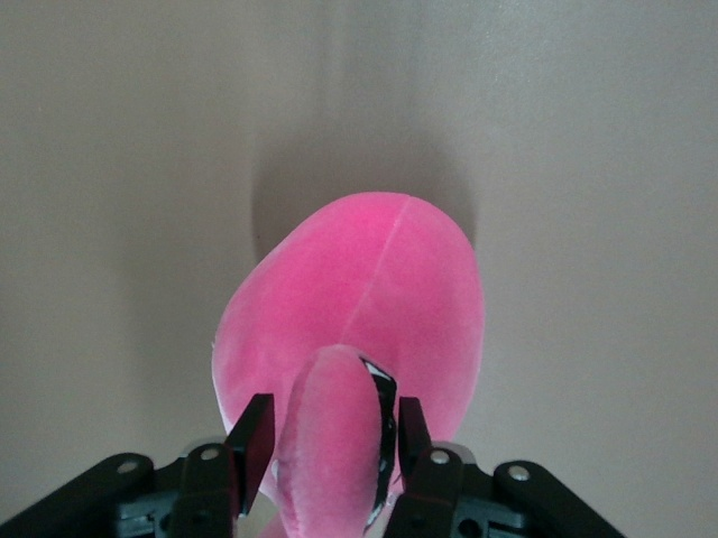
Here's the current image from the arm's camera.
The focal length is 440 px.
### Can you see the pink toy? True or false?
True.

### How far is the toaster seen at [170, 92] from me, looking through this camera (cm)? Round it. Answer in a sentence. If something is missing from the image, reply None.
None

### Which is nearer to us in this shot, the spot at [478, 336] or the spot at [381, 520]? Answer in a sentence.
The spot at [381, 520] is closer to the camera.

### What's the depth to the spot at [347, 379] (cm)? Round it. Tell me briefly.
Close to 13 cm.

